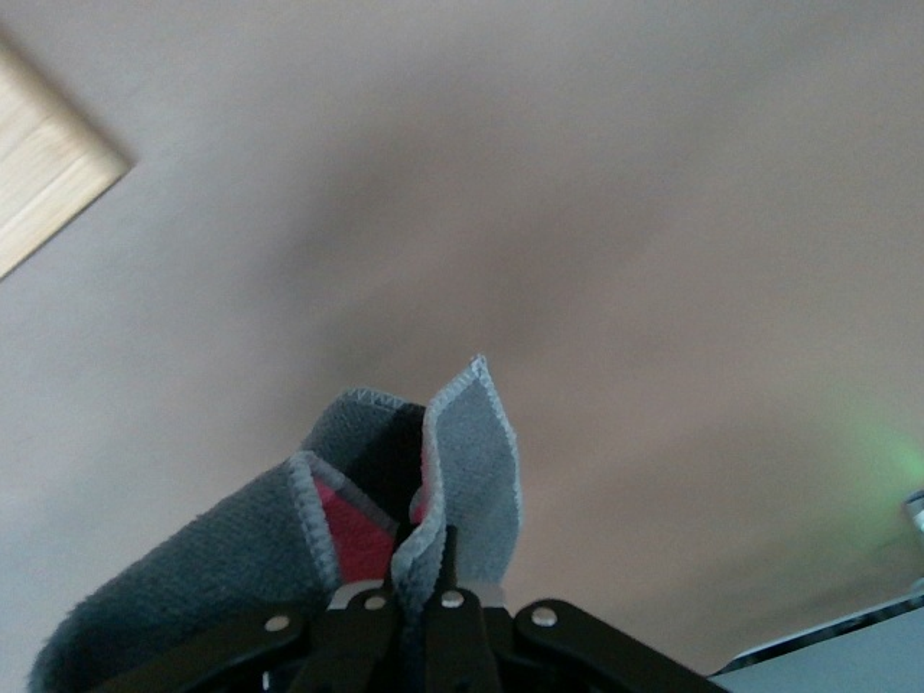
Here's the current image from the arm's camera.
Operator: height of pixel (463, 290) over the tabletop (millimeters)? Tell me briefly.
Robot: Its height is 0 mm.
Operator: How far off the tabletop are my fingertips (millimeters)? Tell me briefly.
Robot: The tips are 231 mm up.
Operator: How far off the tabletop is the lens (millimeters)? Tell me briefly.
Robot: It's 333 mm up.
